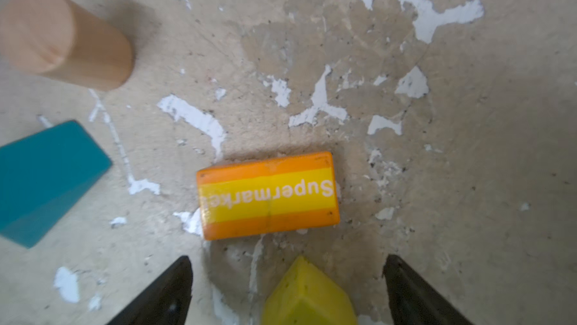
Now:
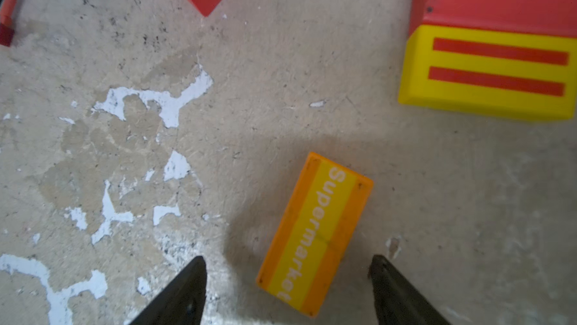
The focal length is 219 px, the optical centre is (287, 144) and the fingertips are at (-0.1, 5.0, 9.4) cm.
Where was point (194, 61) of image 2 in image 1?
out of view
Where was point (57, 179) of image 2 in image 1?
[266, 40]
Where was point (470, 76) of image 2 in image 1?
out of view
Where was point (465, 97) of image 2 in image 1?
out of view
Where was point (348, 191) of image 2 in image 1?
out of view
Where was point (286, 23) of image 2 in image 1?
out of view
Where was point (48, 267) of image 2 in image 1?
[226, 130]
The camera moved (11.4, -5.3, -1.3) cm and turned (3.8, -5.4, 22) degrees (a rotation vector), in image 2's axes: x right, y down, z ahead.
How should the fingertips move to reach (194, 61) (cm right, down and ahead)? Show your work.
In image 1: out of view, so can't triangulate
Estimated depth ≈ 11.5 cm
Right of the camera ≈ -4.9 cm
Down from the camera ≈ -4.1 cm
From the fingertips = (right, down, depth) - fingertips = (-4.9, -4.1, 11.5) - (-0.1, 5.0, 9.4) = (-4.8, -9.1, 2.1) cm
Is that point where the fingertips would close? no
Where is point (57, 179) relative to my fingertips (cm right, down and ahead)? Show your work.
In image 1: (266, 40)
Lens distortion: small
Without the rotation = (266, 40) rotated by (-3.8, 5.4, -22) degrees = (253, 69)
Shift in x = 253 - 57 = 196 px
Pixels from centre = 253 - 287 = -34 px
Depth = (focal length · move right - pixels from centre · move ahead) / shift = (219 · 11.4 - (-34) · (-1.3)) / 196 = (2496.6 - 44.2) / 196 = 2452.4 / 196 = 12.5 cm
Right of the camera = (x - centre x) · depth / focal length = (57 - 287) · 12.5 / 219 = -13.1 cm
Down from the camera = (y - centre y) · depth / focal length = (179 - 144) · 12.5 / 219 = 2.0 cm
From the fingertips = (right, down, depth) - fingertips = (-13.1, 2.0, 12.5) - (-0.1, 5.0, 9.4) = (-13.0, -3.0, 3.1) cm
Is that point where the fingertips would close? no
